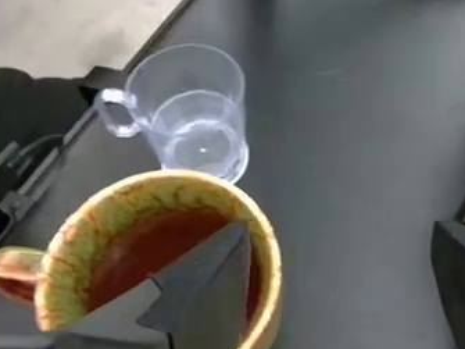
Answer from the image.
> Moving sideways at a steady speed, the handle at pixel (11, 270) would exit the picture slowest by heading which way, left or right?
Right
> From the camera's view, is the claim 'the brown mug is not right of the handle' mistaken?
Yes
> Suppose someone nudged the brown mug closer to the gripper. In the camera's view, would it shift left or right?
Right
